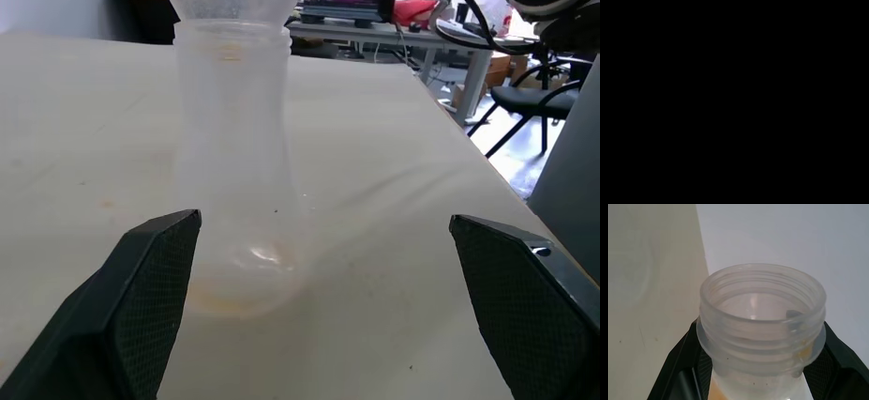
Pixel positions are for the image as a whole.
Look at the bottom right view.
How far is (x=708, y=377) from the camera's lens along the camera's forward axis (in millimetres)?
71

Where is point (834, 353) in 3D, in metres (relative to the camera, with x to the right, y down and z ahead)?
(0.040, 0.021, 0.064)

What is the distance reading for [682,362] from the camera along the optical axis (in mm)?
61

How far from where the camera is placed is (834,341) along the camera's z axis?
2.66 inches

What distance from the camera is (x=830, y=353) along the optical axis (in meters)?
0.065

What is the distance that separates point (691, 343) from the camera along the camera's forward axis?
0.066 m

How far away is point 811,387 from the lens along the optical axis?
0.236 feet

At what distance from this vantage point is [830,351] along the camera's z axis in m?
0.065

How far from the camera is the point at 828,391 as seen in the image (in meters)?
0.065

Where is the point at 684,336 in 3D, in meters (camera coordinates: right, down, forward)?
(-0.022, 0.015, 0.070)

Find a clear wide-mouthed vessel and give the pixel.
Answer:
(761,310)
